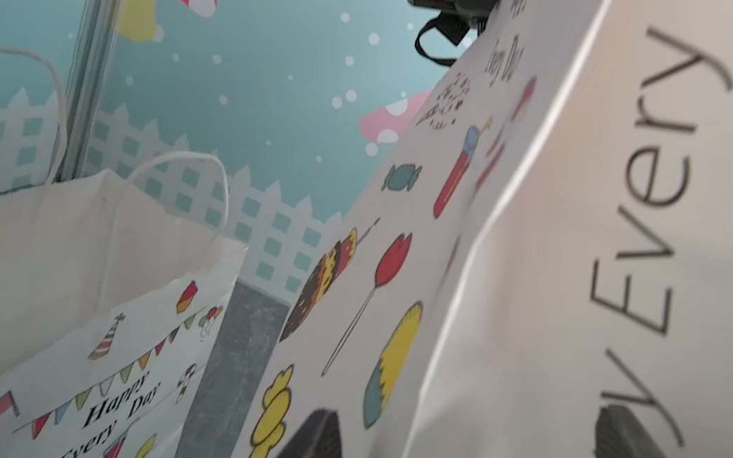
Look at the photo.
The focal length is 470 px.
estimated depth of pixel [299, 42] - 781 millimetres.
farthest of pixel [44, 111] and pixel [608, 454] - Pixel [44, 111].
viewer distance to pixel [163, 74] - 863 millimetres.
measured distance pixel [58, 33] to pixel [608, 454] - 957 millimetres.
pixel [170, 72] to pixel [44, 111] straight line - 198 millimetres.
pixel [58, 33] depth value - 817 millimetres.
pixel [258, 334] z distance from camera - 772 millimetres.
